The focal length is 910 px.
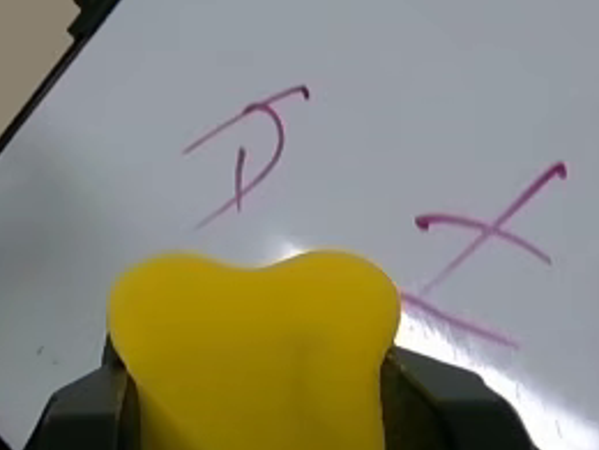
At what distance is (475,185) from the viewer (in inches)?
8.40

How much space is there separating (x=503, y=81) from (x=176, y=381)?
151 mm

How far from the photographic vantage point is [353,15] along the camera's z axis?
0.808ft

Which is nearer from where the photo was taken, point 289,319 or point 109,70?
point 289,319

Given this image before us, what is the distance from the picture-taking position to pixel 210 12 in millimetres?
265

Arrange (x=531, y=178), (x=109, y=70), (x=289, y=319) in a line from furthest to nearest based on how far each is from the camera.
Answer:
(x=109, y=70), (x=531, y=178), (x=289, y=319)

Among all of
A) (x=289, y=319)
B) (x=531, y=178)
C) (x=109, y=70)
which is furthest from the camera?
(x=109, y=70)

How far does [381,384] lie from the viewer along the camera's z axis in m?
0.098

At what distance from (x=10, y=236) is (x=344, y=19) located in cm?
11.1

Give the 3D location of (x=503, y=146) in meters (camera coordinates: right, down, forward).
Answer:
(0.045, -0.017, 0.216)

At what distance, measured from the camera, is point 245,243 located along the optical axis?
227 mm

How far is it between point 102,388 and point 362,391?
28mm

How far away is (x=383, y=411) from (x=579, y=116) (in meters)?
0.135

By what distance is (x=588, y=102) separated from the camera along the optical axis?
215 millimetres

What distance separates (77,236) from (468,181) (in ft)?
0.345

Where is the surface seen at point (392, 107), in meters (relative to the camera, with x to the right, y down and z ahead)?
(0.022, -0.028, 0.230)

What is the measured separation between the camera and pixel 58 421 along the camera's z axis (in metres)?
0.078

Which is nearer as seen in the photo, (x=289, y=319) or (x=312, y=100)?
(x=289, y=319)

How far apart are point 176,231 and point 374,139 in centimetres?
5.5

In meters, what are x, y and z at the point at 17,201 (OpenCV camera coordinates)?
(-0.083, -0.007, 0.262)

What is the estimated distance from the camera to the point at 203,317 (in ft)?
0.323

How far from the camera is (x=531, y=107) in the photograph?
0.218 meters
